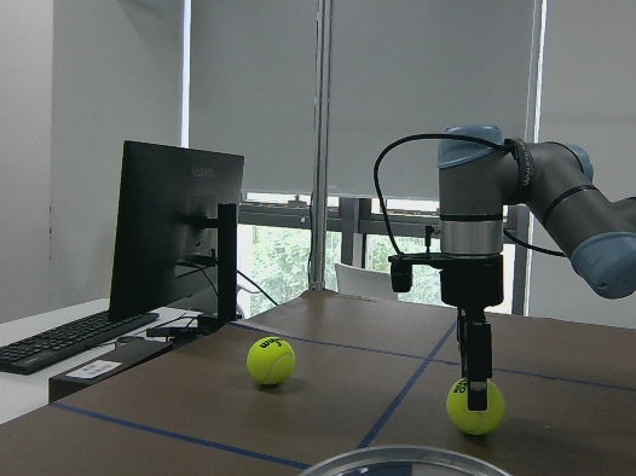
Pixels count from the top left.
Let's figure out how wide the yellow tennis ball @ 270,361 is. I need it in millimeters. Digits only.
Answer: 66
